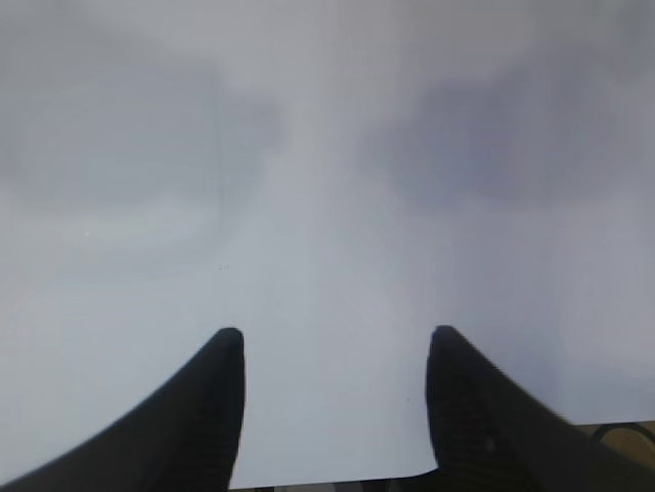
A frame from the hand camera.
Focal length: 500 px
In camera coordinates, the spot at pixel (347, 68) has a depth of 9 in.
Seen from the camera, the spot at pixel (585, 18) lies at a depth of 10 in.
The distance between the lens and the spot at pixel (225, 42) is 9 in.
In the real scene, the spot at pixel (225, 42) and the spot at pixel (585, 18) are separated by 7 in, point to point.
